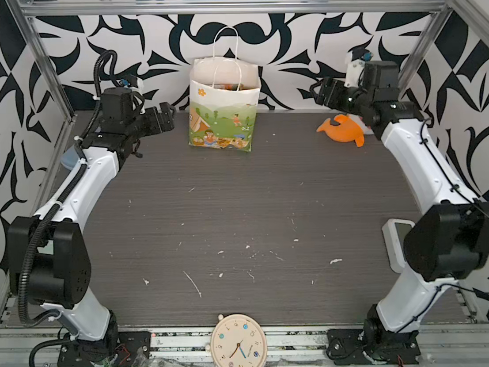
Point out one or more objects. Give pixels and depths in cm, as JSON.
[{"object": "round wooden clock", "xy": [237, 336], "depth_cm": 75.0}]
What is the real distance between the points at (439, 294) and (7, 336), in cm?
91.3
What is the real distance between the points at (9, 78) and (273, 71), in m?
0.808
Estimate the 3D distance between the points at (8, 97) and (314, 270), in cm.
95.3
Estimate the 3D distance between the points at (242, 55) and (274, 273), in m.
0.668
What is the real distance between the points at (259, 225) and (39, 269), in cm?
61.2
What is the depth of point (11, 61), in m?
0.968
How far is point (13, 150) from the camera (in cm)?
95.0
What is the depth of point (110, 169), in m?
0.604
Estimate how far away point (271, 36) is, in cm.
105.4
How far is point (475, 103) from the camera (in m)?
0.862
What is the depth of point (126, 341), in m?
0.761
